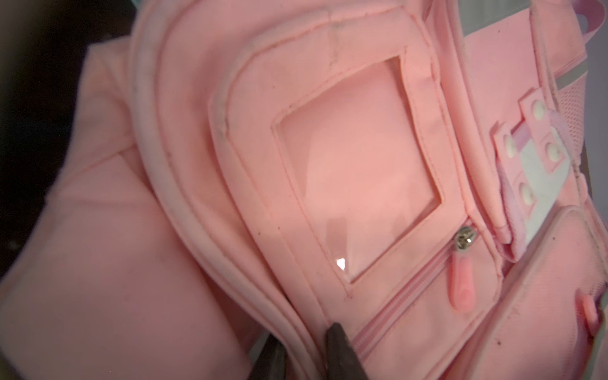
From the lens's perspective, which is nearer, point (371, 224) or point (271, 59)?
point (271, 59)

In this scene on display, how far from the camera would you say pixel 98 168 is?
7.5cm

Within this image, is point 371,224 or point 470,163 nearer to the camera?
point 371,224

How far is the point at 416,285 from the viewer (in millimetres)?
120

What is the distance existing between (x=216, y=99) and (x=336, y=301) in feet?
0.33

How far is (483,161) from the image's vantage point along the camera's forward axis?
13.9cm

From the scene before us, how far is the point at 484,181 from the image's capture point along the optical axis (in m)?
0.14

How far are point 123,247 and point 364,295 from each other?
10.7 cm

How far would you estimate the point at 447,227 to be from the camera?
0.435ft

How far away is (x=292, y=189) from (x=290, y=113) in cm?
3.0

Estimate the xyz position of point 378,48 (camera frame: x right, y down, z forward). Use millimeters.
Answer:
(37, -66, 104)

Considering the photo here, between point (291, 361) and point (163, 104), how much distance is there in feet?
0.32

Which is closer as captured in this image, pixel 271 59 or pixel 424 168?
pixel 271 59

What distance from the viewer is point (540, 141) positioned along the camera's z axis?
0.18 meters

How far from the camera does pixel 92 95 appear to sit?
0.248 feet

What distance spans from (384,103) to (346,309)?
0.10 m

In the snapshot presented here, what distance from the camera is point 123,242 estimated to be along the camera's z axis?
77 millimetres

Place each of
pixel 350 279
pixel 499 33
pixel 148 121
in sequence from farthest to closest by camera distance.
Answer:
pixel 499 33, pixel 350 279, pixel 148 121

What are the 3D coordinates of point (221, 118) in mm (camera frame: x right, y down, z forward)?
(-29, -24, 74)

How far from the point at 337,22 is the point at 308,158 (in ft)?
0.18

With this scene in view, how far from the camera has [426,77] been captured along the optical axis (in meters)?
0.12

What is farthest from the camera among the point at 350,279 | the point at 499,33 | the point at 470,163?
the point at 499,33

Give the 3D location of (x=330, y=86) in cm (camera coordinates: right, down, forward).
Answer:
(1.2, -4.5, 9.5)
